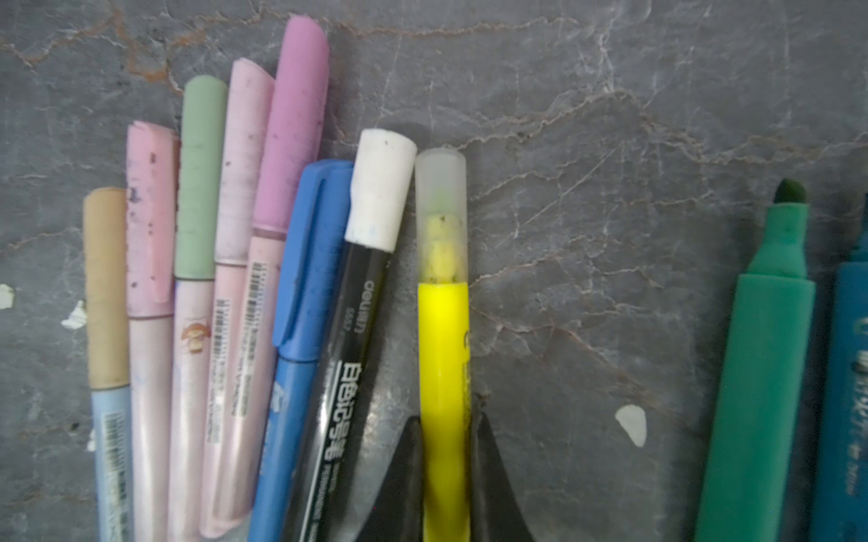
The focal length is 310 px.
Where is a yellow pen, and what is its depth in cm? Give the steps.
Location: (441, 385)
Endpoints: (418, 345), (468, 344)
Apparent size = sqrt((468 - 418)**2 + (345 - 344)**2) = 50 px
True size ~ 1.4 cm
Distance from the camera = focal length * true size / apparent size = 310 * 1.4 / 50 = 8.7 cm
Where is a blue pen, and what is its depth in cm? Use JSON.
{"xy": [321, 211], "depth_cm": 8.8}
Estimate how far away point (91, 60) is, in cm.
10.8
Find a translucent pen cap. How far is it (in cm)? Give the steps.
Location: (435, 241)
Endpoints: (416, 216), (466, 215)
Apparent size = sqrt((466 - 416)**2 + (216 - 215)**2) = 50 px
True size ~ 1.4 cm
Distance from the camera = focal length * true size / apparent size = 310 * 1.4 / 50 = 8.7 cm
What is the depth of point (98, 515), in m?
0.095
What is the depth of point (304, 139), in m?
0.089
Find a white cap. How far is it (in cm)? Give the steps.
Location: (387, 151)
Endpoints: (351, 183), (406, 195)
Apparent size = sqrt((406 - 351)**2 + (195 - 183)**2) = 56 px
True size ~ 1.6 cm
Distance from the camera = focal length * true size / apparent size = 310 * 1.6 / 56 = 8.9 cm
